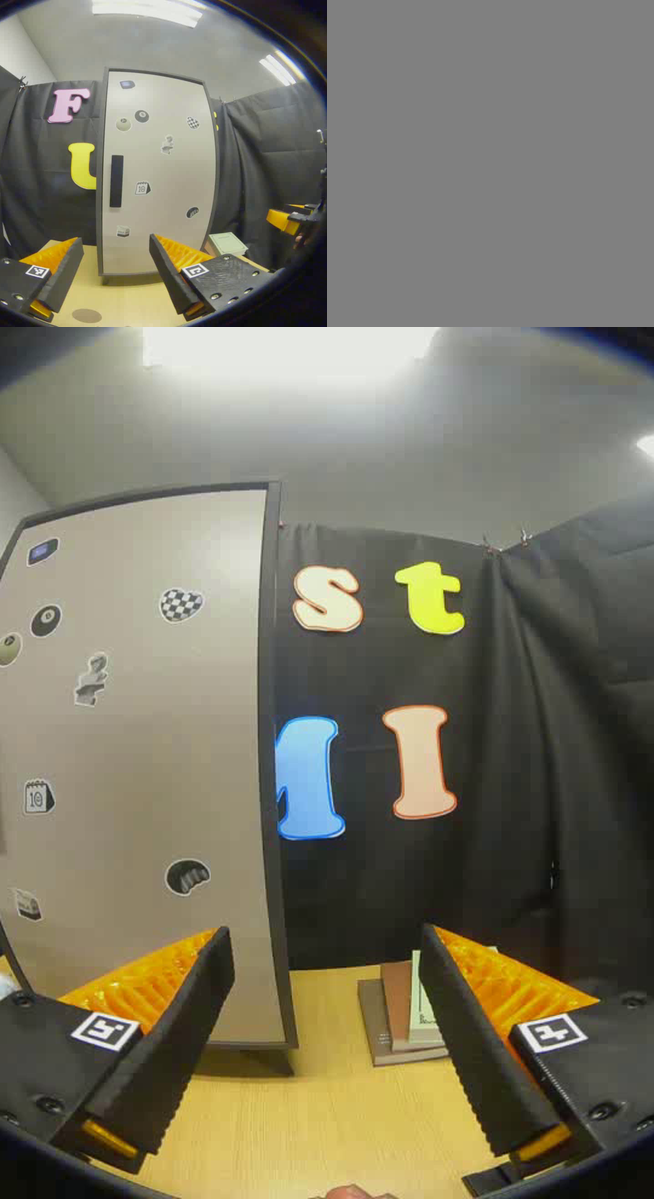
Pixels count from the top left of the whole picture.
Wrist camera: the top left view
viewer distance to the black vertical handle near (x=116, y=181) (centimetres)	40.4
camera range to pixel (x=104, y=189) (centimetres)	39.4
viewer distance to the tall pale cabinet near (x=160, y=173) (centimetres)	45.8
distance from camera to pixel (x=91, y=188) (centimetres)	83.0
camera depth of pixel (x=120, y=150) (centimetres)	41.6
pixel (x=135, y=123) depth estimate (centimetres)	43.9
